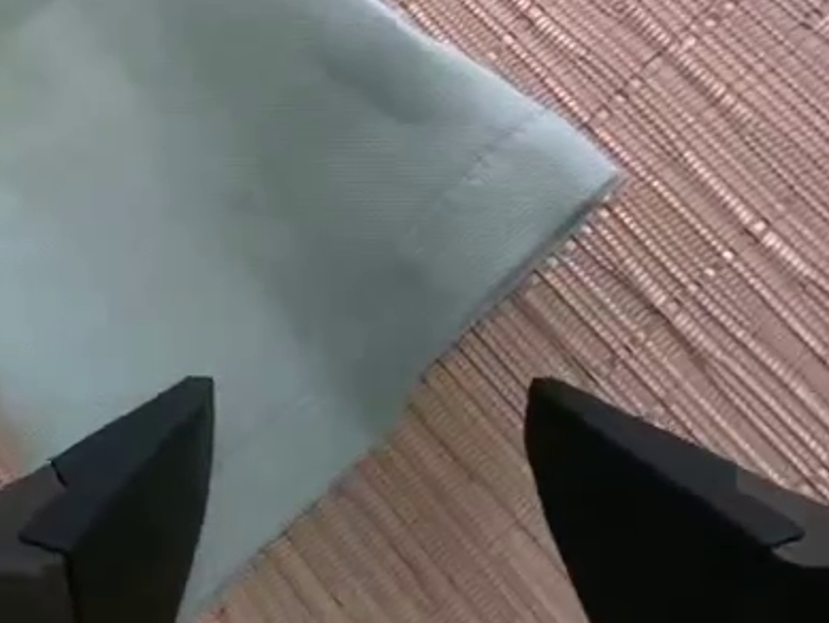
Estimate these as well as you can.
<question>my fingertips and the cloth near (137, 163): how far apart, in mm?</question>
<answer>79 mm</answer>
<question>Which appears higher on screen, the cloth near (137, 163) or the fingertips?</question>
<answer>the cloth near (137, 163)</answer>
